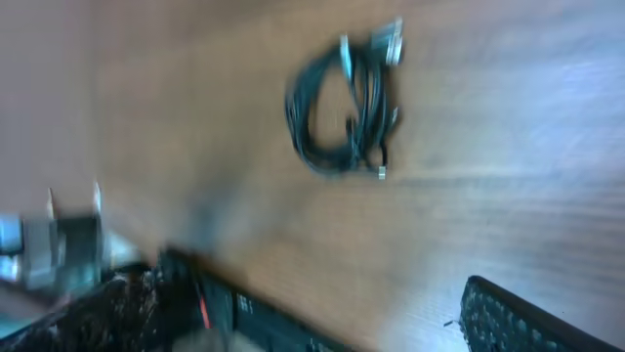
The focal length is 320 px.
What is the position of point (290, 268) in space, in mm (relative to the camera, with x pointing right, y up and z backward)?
(-24, -115, -389)

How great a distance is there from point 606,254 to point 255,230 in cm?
34.8

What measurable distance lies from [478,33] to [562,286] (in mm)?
192

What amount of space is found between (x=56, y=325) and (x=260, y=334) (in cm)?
38.6

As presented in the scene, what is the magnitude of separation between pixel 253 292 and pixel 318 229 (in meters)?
0.159

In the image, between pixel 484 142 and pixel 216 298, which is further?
pixel 216 298

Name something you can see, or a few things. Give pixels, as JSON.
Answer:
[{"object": "cables", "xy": [369, 98]}]

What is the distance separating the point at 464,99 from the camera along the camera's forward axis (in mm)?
250

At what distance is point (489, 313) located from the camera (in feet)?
0.264

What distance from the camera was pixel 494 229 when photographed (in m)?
0.242

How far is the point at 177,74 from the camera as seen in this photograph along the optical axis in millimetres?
536

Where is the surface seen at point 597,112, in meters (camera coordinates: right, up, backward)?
(0.183, 0.039, -0.200)

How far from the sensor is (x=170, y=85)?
55.4 cm

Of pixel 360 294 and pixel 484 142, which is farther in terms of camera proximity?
pixel 360 294

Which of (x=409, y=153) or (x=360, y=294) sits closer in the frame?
(x=409, y=153)

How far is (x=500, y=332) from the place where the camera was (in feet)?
0.254

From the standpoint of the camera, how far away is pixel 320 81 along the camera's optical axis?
1.113 feet

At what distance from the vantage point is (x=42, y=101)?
0.772 meters
